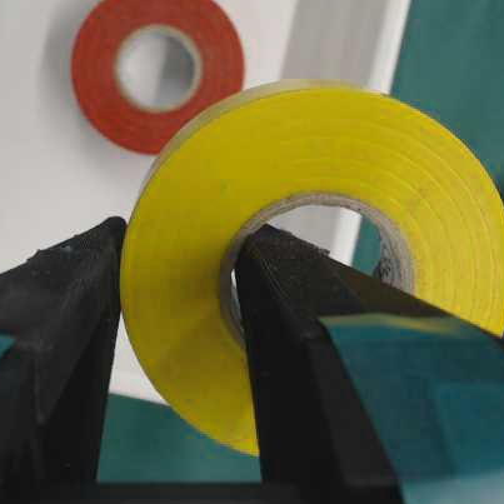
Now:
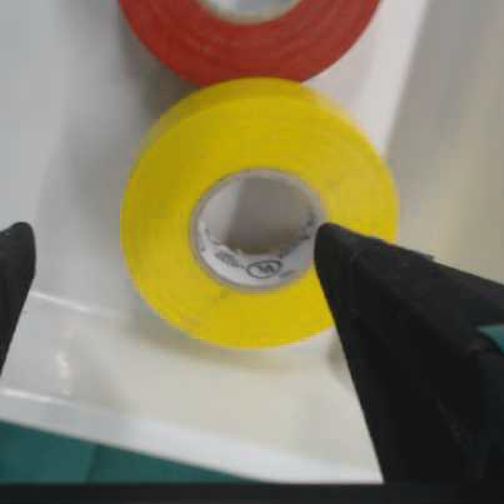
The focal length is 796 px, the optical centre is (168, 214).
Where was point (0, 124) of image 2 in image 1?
[1, 180]
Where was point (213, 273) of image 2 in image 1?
hidden
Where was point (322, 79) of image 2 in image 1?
hidden
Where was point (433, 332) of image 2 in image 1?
on the gripper
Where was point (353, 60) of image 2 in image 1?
hidden
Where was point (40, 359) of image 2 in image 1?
hidden
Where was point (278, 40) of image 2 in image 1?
[178, 122]
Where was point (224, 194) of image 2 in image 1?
hidden
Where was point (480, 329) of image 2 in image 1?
on the gripper
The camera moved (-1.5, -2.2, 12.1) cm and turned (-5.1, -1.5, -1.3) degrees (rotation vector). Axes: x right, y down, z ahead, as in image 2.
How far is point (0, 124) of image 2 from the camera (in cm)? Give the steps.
Match in image 1: (1, 180)
Lens distortion: small
With the camera's turn undone = (1, 180) rotated by (5.1, 1.5, 1.3) degrees = (23, 105)
Shift in x = 23 - 0 = 23 px
Pixels from centre = 23 - 168 = -145 px
Depth = (focal length * move right - pixels from centre * move ahead) / shift = (796 * (-1.5) - (-145) * 12.1) / 23 = (-1194 - (-1754.5)) / 23 = 560.5 / 23 = 24.4 cm
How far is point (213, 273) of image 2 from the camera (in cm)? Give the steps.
Match in image 1: hidden, so can't triangulate
Depth ≈ 21.6 cm
